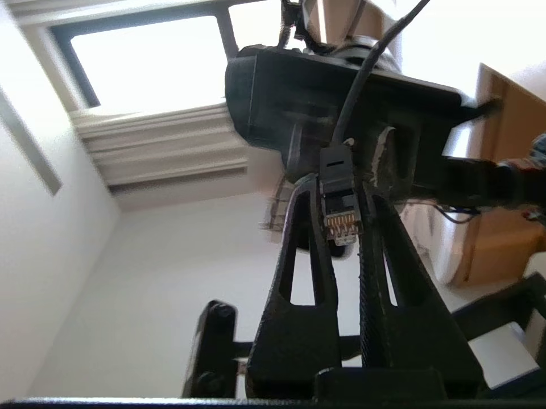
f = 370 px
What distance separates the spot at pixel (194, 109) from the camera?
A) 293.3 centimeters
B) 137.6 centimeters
A
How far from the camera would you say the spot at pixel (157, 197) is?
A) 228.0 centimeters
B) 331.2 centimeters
B
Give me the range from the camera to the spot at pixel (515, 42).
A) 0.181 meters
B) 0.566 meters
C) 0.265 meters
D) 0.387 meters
B
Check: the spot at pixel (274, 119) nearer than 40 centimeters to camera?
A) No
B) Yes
B
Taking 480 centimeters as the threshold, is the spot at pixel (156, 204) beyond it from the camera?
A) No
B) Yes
A
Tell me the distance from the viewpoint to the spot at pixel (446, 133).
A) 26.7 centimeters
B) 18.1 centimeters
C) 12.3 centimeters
B
